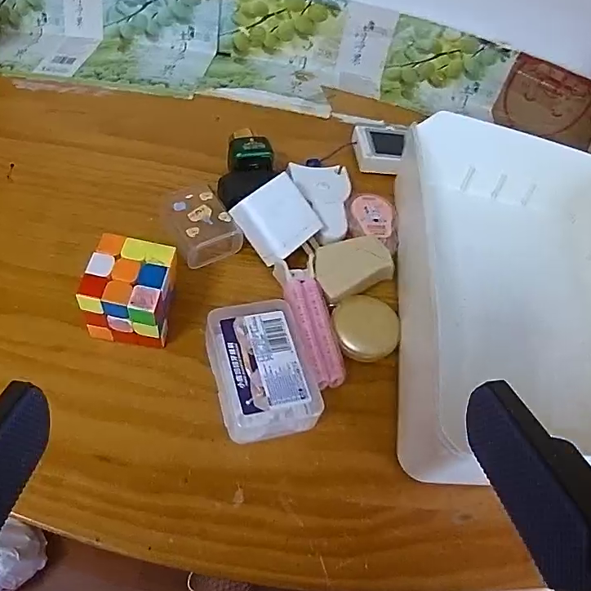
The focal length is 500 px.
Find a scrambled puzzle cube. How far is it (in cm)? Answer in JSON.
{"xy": [126, 283], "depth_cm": 32.0}
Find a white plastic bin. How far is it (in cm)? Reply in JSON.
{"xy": [530, 276], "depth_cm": 43.0}
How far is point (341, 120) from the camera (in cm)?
55.0
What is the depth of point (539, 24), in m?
0.49
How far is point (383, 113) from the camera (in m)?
0.57
